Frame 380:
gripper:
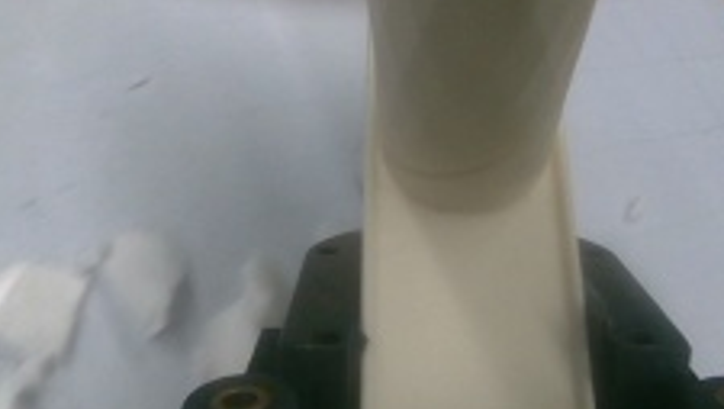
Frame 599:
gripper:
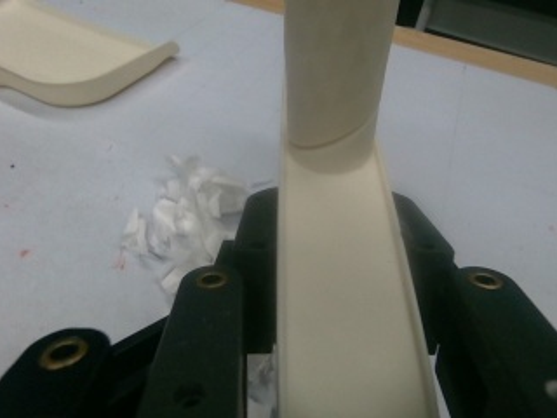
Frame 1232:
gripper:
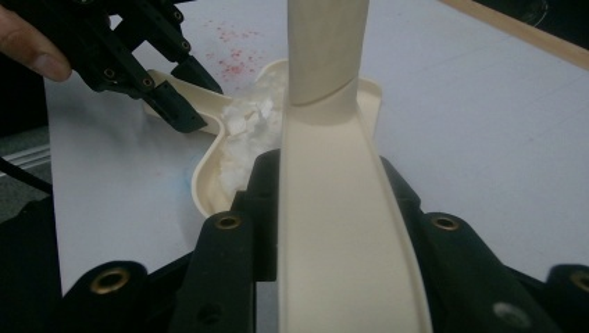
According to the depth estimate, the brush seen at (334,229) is 3 inches from the camera.
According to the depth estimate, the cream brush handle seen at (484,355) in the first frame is 3 inches from the camera.
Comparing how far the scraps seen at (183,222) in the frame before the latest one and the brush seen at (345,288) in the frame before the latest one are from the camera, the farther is the scraps.
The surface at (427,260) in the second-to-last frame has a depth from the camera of 3 inches.
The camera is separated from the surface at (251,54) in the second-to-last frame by 12 inches.
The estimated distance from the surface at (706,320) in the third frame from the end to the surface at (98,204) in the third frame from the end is 6 inches.
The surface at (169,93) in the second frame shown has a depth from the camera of 11 inches.
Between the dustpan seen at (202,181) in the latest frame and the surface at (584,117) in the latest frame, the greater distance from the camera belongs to the surface at (584,117) in the latest frame.
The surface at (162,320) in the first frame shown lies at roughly 6 inches from the camera.
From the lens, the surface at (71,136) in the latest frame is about 9 inches away.
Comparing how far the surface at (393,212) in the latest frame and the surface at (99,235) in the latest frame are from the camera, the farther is the surface at (99,235) in the latest frame.
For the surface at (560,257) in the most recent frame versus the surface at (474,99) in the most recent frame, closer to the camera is the surface at (560,257) in the most recent frame.
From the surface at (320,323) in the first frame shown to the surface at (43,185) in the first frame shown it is 4 inches.
